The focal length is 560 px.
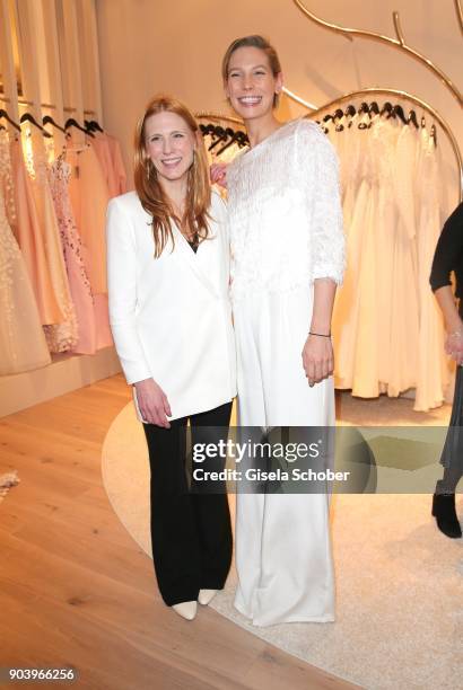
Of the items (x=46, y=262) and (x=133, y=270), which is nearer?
(x=133, y=270)

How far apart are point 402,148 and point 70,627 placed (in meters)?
2.66

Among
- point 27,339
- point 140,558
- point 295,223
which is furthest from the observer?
point 27,339

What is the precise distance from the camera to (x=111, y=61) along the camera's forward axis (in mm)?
4234

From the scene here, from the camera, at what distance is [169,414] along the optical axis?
4.81 feet

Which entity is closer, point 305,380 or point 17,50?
point 305,380

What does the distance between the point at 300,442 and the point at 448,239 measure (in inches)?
35.3

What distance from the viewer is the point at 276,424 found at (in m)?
1.45

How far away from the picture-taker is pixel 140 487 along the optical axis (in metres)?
2.51

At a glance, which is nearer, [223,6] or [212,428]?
[212,428]

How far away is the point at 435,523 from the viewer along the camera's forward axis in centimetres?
216

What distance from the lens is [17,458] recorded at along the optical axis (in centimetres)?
282

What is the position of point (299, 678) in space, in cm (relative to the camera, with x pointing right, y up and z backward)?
(17, -85, -142)

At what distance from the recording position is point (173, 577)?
1.65 metres

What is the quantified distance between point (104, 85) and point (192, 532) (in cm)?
379

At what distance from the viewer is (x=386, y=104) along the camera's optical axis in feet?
9.73

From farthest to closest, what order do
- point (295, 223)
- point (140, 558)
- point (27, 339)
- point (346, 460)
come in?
1. point (27, 339)
2. point (346, 460)
3. point (140, 558)
4. point (295, 223)

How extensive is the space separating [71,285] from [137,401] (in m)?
2.57

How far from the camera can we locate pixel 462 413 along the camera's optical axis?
6.44ft

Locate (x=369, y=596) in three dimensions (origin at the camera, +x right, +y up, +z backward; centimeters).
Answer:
(43, -78, -173)

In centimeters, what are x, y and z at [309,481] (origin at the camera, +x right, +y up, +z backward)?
(21, -37, -149)

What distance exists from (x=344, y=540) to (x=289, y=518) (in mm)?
668

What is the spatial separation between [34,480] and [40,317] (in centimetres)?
126
